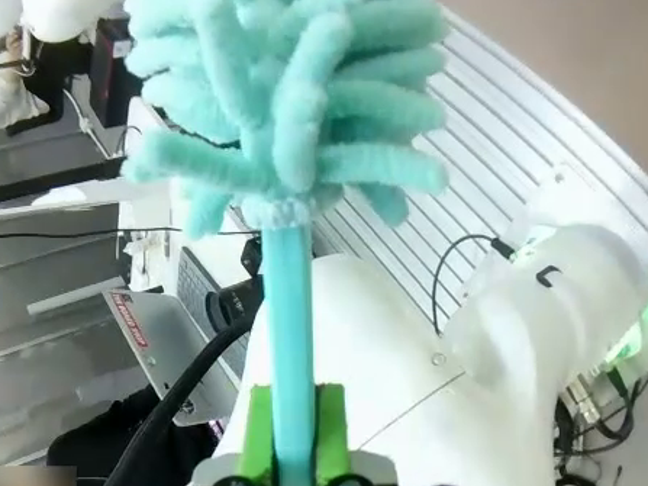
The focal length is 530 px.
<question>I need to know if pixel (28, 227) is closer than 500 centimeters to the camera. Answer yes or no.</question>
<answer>Yes.</answer>
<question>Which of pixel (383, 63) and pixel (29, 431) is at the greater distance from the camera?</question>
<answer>pixel (29, 431)</answer>
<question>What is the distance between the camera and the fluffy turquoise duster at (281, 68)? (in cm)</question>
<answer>10.0</answer>
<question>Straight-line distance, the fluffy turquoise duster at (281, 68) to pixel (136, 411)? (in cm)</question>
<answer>176.4</answer>
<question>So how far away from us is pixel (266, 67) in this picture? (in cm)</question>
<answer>10.0</answer>
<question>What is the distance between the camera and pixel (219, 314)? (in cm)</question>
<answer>84.3</answer>
